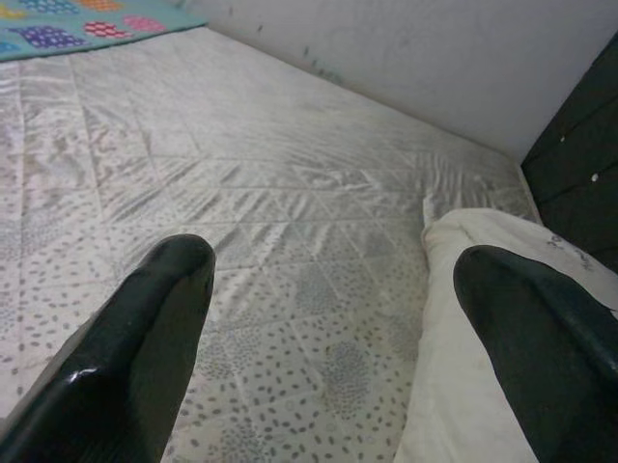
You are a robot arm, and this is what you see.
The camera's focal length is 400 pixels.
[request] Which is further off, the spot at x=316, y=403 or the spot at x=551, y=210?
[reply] The spot at x=551, y=210.
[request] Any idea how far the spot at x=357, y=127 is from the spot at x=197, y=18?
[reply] Approx. 78.3 centimeters.
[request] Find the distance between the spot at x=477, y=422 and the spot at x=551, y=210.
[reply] Approx. 84.0 centimeters.
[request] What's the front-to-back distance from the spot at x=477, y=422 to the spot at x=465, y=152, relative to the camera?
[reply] Approx. 89.2 centimeters.
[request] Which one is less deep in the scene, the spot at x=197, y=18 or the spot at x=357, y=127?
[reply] The spot at x=357, y=127.
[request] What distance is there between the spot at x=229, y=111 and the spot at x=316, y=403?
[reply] Approx. 73.4 centimeters.
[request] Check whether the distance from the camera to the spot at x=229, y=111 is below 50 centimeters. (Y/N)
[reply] N.
